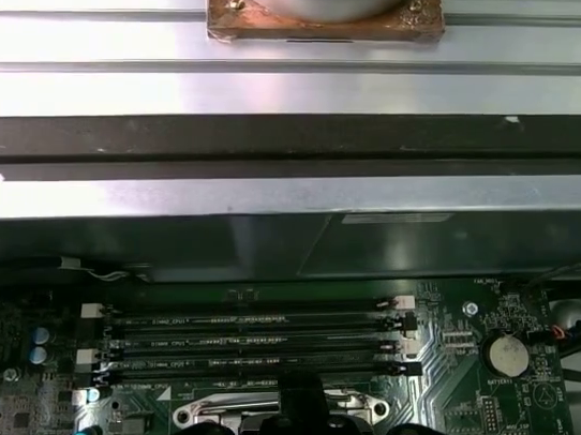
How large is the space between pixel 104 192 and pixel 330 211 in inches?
1.53

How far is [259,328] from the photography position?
0.209 m

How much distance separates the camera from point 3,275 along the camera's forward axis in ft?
0.564

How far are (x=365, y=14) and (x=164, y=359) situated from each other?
0.238 metres

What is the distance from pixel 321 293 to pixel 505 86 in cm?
19.4

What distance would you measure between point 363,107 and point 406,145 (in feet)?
0.688

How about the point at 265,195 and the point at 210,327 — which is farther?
the point at 210,327

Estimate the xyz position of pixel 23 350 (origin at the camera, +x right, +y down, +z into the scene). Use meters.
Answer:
(-0.129, 0.065, 0.198)

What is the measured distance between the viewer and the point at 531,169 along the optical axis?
7.9 cm

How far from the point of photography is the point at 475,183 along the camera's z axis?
0.078 meters

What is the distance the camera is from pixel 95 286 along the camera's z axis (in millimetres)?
208

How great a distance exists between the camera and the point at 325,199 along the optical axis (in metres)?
0.074

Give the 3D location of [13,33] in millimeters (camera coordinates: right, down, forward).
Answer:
(-180, -120, 270)

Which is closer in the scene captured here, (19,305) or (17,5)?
(19,305)

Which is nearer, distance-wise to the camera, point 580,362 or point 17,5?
point 580,362

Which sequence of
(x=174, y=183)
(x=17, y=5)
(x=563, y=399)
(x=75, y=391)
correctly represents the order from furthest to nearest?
(x=17, y=5) > (x=563, y=399) > (x=75, y=391) > (x=174, y=183)

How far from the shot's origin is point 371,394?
8.12 inches

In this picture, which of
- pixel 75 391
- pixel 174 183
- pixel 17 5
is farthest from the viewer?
pixel 17 5

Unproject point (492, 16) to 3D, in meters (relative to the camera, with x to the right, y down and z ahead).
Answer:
(0.139, -0.139, 0.299)

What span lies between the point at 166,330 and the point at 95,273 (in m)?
0.044

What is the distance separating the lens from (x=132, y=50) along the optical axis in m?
0.274

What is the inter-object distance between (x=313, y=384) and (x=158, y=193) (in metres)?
0.090

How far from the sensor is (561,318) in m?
0.238
